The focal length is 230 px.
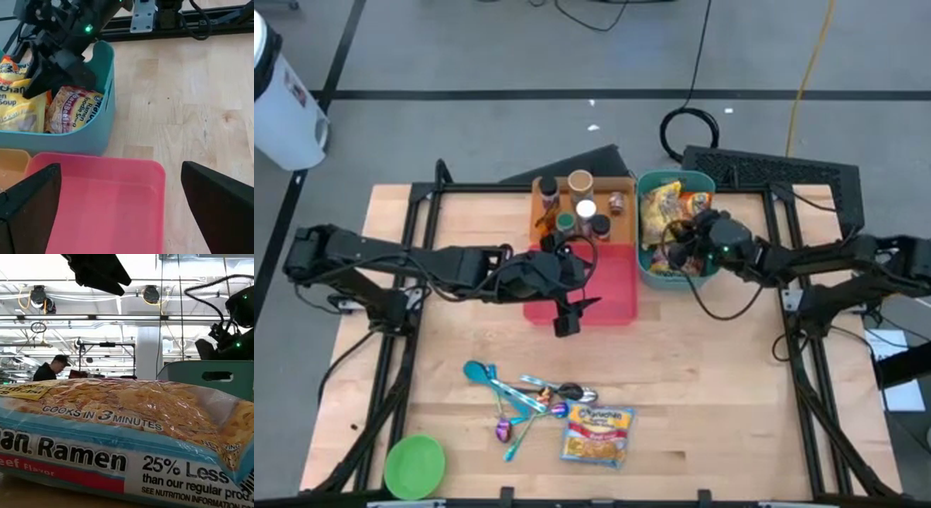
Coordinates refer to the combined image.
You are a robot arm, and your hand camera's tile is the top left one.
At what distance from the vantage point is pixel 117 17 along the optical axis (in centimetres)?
57.0

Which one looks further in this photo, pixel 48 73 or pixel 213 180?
pixel 48 73

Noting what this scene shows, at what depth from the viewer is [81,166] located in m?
0.323

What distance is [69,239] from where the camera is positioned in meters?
0.305

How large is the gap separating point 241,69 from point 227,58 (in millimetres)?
38

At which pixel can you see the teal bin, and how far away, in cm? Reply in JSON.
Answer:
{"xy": [90, 137], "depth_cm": 29.3}

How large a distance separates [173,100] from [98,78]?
0.141 meters

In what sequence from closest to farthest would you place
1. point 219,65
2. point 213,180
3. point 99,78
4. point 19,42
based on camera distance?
point 213,180, point 99,78, point 219,65, point 19,42

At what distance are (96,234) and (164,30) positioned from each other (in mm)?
435

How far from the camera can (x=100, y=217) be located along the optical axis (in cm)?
31.9

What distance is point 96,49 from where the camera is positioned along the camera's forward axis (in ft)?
1.205

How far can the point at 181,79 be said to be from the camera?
17.80 inches

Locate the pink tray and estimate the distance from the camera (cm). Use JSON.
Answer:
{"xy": [103, 204], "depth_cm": 32.8}

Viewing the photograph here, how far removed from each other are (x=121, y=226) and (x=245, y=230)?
0.867 ft

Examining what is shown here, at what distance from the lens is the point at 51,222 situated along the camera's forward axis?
8.9 cm

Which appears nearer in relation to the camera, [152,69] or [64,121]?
[64,121]

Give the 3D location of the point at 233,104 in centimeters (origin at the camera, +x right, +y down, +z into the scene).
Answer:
(17.7, -3.7, 40.6)

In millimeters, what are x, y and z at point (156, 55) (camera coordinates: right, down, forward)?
(60, -152, 499)

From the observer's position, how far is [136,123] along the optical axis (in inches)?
15.90
